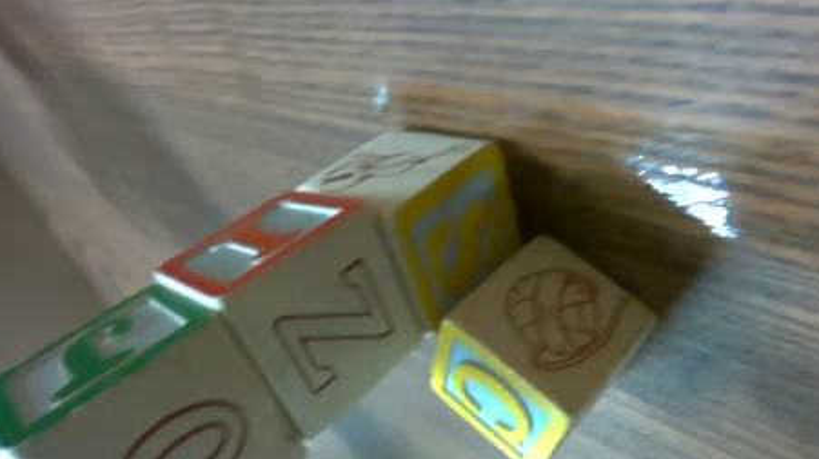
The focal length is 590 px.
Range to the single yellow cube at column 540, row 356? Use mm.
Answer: 103 millimetres.
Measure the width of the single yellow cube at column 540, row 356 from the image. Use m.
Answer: 0.030 metres.
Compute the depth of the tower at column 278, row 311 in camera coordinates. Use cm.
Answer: 9.0 centimetres.
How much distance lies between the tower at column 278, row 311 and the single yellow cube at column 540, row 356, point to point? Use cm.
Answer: 4.4 centimetres.
